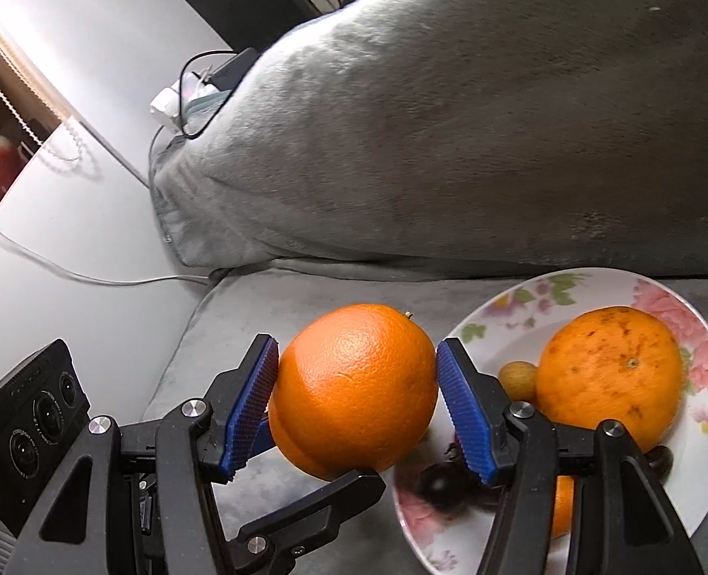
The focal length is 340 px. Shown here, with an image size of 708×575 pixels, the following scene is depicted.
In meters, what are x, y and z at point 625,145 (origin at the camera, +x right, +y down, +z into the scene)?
(0.113, -0.056, 0.095)

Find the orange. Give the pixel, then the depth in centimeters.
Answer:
(353, 401), 10.8 centimeters

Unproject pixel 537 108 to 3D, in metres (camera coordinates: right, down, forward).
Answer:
(0.074, -0.070, 0.105)

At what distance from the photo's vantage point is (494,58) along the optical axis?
0.10 m

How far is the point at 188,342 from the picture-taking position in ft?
1.59

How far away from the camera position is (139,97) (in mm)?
406

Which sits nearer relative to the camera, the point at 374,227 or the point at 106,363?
the point at 374,227

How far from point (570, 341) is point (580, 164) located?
0.08 meters

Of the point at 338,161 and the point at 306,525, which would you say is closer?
the point at 306,525

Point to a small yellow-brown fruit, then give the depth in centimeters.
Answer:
(516, 380), 15.4 centimeters

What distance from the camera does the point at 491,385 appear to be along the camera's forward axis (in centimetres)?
8.8

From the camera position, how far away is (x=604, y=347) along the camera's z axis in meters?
0.10

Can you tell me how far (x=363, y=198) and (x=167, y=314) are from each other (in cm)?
45.1

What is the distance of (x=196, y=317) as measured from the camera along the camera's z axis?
508mm

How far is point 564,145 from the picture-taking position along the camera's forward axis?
0.368 ft

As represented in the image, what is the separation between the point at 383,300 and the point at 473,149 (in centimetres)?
17.0

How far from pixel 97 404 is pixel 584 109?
650 millimetres

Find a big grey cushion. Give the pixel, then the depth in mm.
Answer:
(487,132), 126 mm

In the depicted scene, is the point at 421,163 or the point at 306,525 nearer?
the point at 306,525

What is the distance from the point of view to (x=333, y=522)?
9.5 cm
